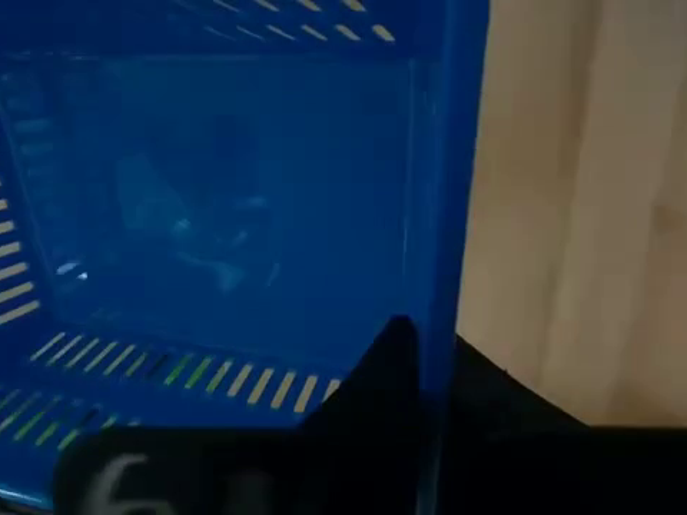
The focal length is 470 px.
### Can you tell how far point 163,389 is from the camera (metres)?
0.22

### Can you tell how far point 256,219 is from the camera (metres)?
0.22

### Can you tell how far point 493,375 is from the camera (metres)?
0.07

### Can you tell how far point 597,291 is from the camera (metres)?
0.27

### Can you tell how far point 252,253 is from the camera (metres)?
0.23

### Can you tell how far point 43,170 is from the camera (metres)?
0.24

